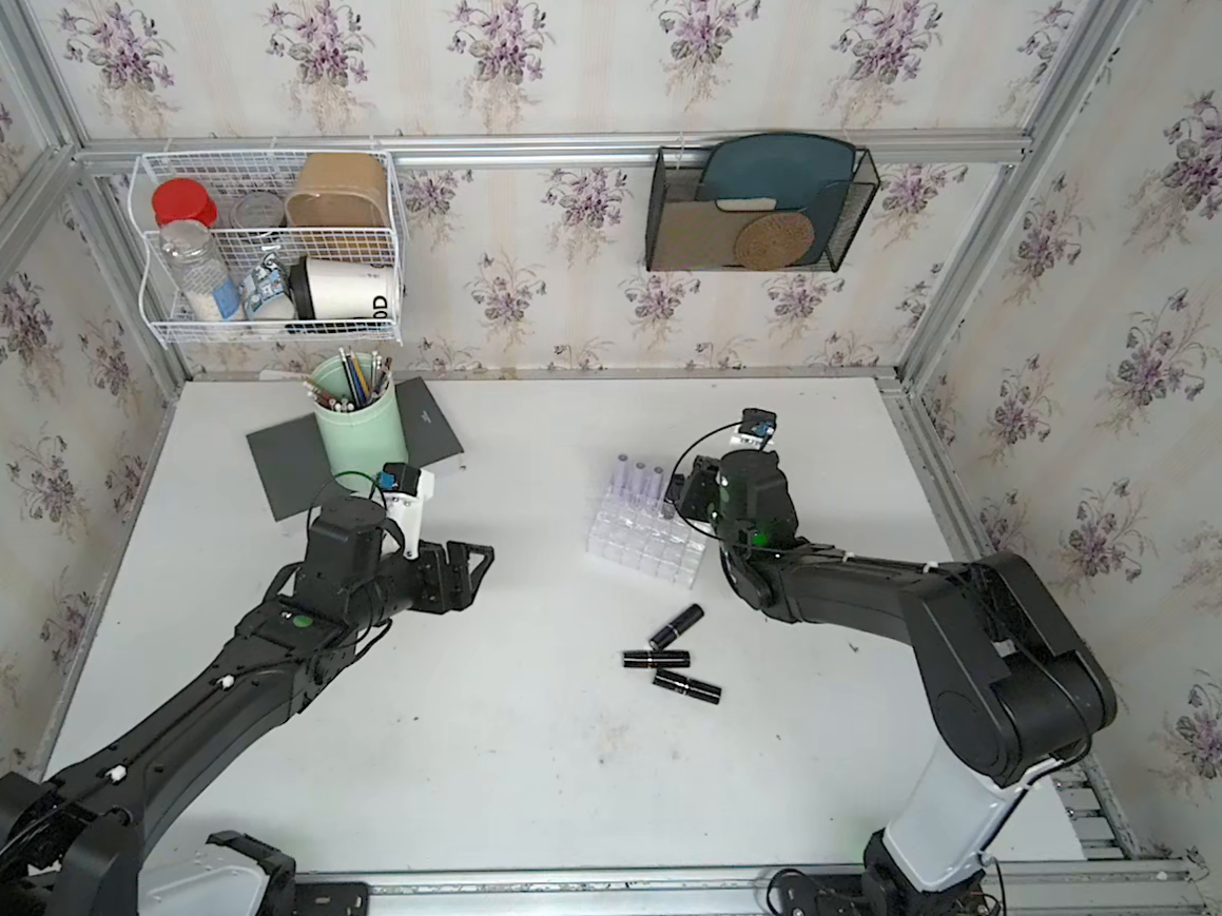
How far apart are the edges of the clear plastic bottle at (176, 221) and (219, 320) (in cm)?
12.4
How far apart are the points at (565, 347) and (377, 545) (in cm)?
65.2
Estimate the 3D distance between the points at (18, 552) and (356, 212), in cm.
55.5
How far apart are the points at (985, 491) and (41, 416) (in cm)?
126.4
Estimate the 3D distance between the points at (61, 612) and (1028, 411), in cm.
127.8
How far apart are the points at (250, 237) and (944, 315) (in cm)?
99.9
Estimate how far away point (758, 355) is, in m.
1.255
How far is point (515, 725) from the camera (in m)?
0.882
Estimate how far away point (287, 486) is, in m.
1.044
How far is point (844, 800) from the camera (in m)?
0.843
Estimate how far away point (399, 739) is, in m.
0.879
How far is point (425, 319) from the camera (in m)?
1.196
